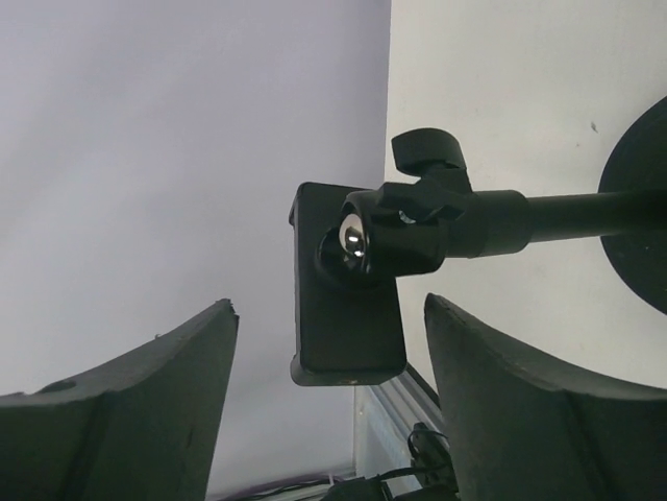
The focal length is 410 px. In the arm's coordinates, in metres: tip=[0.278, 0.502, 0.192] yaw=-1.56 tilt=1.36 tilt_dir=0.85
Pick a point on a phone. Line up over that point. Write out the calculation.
Phone: pixel (346, 313)
Going straight down, the gripper lands at: (660, 275)
Gap right in the image ≈ 0.017 m, ignoring height (the point only appears left of the landing spot because of the viewpoint)
Gap up in the image ≈ 0.002 m
Image right, in the arm's axes = (cos(yaw), sin(yaw)) = (cos(-1.56), sin(-1.56)) = (0.011, -1.000)
Image up, in the arm's axes = (-sin(yaw), cos(yaw)) = (1.000, 0.011)
Move = gap right × image right + gap up × image up = 0.017 × (0.011, -1.000) + 0.002 × (1.000, 0.011) = (0.002, -0.017) m
Target = tip + move = (0.278, 0.502) + (0.002, -0.017) = (0.280, 0.485) m
Length of the move = √(0.002² + (-0.017)²) = 0.017 m
Lined up before moving (within 0.02 m)? 0.017 < 0.02, so yes
